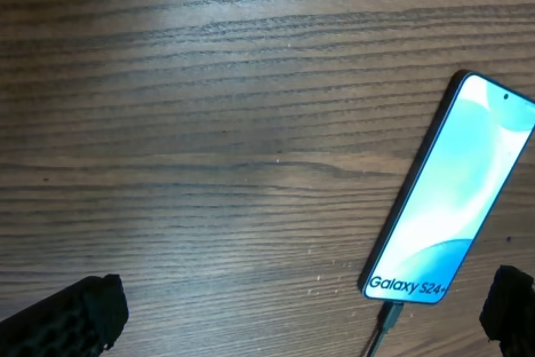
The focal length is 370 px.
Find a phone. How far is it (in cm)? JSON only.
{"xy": [488, 117], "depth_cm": 22.7}
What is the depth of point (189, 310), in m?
0.213
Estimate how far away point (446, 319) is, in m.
0.304
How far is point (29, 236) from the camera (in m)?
0.168
